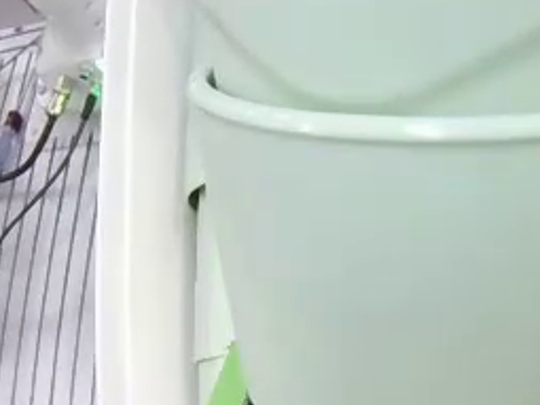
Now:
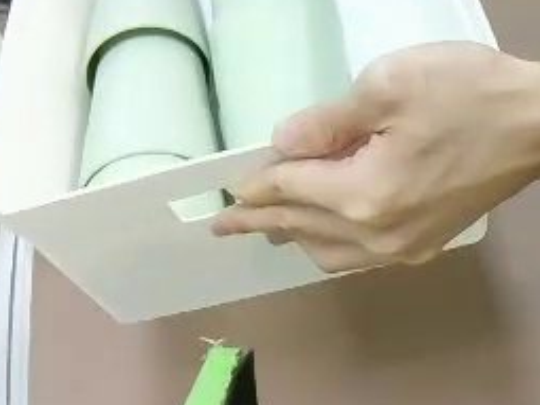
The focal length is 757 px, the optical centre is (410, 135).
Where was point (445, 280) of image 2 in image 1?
out of view
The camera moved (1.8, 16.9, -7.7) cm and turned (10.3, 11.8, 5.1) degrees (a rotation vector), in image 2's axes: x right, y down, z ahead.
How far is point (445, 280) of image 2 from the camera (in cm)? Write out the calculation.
Match in image 1: out of view, so can't triangulate
Depth by eye ≈ 62.3 cm
